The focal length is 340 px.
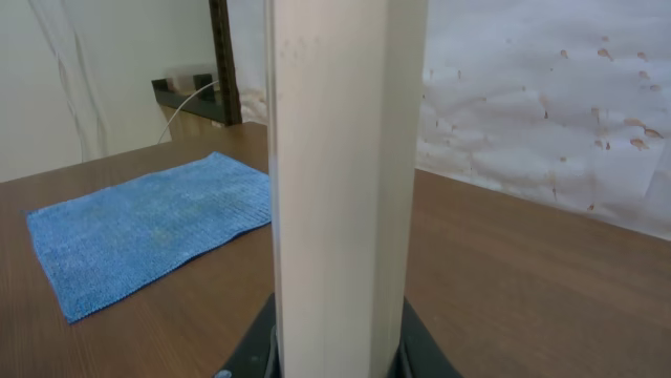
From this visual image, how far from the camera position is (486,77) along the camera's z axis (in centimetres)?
44.4

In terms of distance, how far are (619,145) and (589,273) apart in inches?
5.90

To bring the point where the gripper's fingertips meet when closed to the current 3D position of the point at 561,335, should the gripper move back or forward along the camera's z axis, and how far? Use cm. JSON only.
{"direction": "forward", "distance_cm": 16.1}

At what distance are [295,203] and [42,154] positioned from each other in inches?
63.29

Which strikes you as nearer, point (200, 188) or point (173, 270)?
point (173, 270)

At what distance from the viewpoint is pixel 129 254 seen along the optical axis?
38.4 cm

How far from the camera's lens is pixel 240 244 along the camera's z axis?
0.395m

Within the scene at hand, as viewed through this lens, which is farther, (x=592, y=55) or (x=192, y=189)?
(x=192, y=189)

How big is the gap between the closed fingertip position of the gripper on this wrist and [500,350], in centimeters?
21.5

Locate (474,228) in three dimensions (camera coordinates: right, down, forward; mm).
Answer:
(163, 43, 397)

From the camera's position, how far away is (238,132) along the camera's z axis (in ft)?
2.656

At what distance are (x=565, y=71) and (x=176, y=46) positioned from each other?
1503 mm

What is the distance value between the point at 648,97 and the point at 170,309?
502 mm

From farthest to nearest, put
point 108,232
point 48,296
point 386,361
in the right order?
point 108,232
point 48,296
point 386,361

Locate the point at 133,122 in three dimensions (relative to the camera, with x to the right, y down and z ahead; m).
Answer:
(-0.838, -0.290, 1.431)

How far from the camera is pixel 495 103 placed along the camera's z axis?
44.5 cm

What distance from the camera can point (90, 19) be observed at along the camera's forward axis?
123.3cm

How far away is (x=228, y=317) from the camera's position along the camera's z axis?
0.972 ft

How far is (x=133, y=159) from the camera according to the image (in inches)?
26.87

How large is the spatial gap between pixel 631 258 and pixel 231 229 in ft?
1.390

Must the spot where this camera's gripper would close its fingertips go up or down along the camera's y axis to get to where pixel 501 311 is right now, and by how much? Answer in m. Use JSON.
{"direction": "down", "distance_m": 0.069}

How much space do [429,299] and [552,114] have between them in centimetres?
27.3

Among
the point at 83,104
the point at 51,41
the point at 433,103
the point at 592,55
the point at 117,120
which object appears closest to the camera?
the point at 592,55

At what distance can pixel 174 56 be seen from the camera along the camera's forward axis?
4.798 feet

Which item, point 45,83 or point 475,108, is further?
point 45,83

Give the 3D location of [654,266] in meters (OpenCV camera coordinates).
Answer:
(0.303, 0.070, 0.321)

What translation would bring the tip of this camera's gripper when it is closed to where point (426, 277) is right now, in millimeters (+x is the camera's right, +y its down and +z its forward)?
(88, 51, 227)
